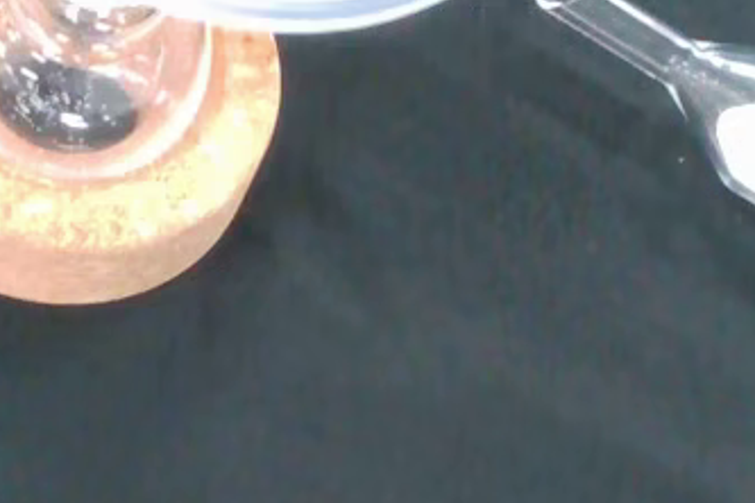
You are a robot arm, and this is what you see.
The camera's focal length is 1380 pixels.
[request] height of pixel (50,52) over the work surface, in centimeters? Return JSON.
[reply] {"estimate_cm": 4.1}
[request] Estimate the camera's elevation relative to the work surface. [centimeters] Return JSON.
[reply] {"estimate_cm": 26.0}
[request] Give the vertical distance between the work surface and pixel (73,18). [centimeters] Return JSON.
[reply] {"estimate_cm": 5.1}
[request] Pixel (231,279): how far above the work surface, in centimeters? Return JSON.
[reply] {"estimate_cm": 0.0}
